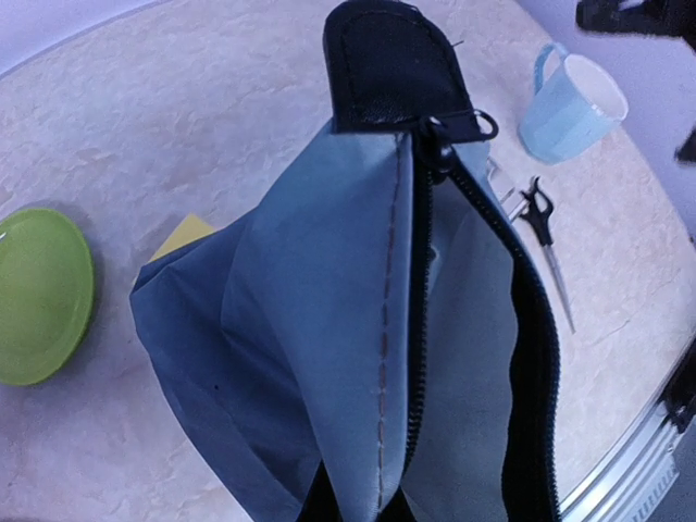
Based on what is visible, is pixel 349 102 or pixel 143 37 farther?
pixel 143 37

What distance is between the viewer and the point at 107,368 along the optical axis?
248 mm

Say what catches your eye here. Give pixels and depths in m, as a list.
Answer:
- pouch (326, 326): 0.079 m
- green plate (38, 294): 0.246 m

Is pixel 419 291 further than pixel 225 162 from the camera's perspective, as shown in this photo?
No

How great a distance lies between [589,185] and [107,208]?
0.513 metres

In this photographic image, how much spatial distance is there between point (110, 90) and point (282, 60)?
0.616 feet

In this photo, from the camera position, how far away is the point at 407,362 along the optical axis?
0.231ft

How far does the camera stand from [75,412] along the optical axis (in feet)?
0.758

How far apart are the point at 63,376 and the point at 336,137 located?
0.978 ft

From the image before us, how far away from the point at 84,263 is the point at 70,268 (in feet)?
0.060

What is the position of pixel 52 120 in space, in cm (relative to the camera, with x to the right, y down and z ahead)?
(-31.0, -14.8, 29.9)

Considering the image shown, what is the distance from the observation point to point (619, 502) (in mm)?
279

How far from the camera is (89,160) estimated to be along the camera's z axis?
0.966ft

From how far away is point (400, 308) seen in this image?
7.1 centimetres

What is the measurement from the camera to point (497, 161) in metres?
0.374

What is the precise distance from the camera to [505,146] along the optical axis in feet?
1.257

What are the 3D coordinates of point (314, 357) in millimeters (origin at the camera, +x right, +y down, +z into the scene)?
(-7, 20, 80)

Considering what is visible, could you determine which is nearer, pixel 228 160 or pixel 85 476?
pixel 85 476
